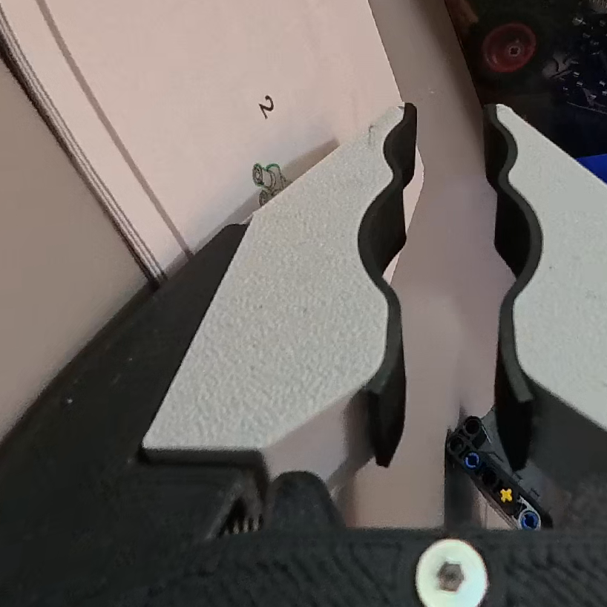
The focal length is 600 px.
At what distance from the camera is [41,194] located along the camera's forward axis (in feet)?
0.28

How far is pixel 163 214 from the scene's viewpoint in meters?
0.10

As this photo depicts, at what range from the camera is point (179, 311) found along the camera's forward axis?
0.287 ft

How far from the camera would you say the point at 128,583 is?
0.06m

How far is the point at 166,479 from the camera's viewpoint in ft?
0.23

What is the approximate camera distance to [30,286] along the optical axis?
84mm
